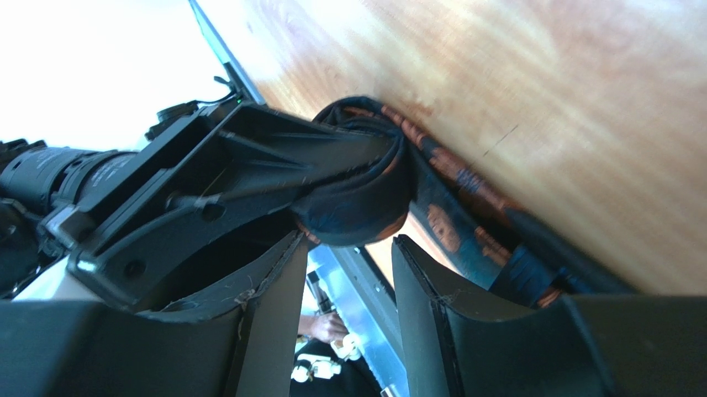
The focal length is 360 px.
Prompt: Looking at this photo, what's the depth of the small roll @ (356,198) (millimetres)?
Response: 143

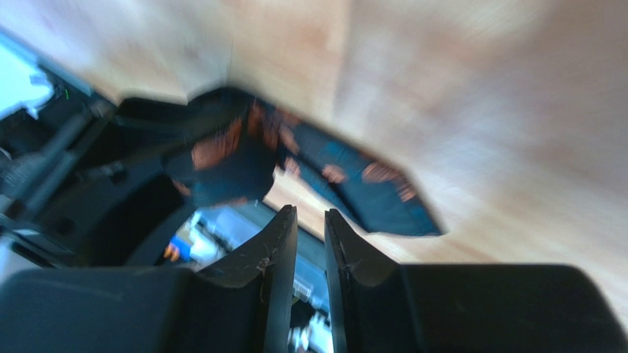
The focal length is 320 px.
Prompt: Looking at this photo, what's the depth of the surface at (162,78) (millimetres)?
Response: 268

